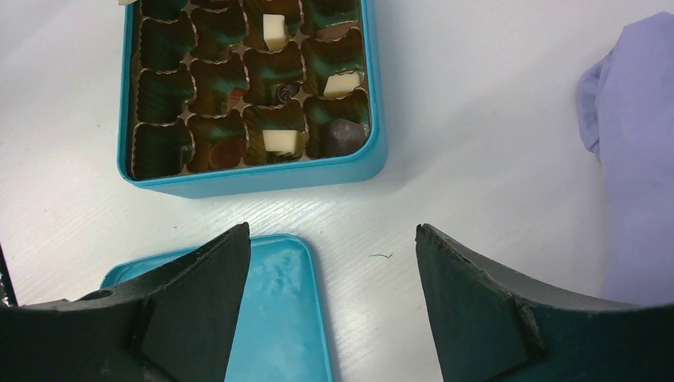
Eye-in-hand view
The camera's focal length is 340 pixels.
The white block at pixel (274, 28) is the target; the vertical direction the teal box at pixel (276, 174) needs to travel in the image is up.
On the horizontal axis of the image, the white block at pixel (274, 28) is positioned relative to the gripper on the left.
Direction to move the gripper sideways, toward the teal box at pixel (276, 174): left.
